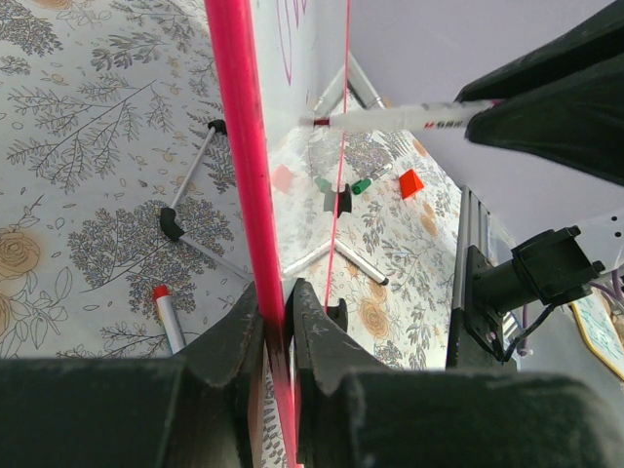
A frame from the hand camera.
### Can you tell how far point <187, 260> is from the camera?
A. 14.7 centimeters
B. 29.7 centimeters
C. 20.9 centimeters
B

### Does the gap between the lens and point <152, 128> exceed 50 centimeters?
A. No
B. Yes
A

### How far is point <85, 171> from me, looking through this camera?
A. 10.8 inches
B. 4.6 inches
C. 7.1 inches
A

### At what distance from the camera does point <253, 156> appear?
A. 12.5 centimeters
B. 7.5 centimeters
B

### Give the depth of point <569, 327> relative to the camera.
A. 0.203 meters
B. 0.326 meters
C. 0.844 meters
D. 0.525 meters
C

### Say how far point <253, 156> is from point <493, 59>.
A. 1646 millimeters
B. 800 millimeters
B

